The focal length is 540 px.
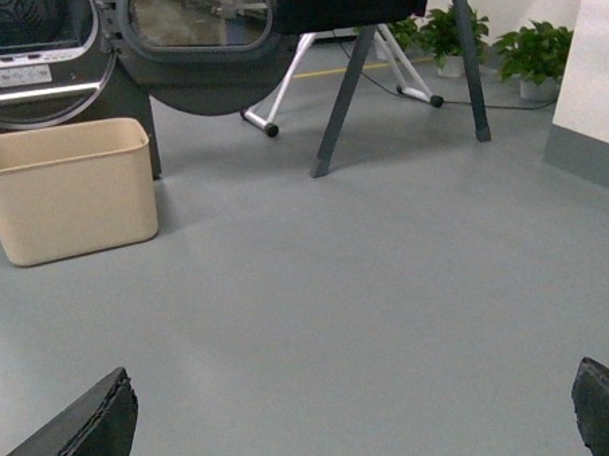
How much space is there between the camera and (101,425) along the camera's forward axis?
3.24 inches

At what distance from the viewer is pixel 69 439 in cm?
7.7

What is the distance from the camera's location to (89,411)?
84 mm

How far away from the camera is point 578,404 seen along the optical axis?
0.098 metres

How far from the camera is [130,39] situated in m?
1.281

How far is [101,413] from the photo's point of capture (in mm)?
84

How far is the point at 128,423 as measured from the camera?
94 mm
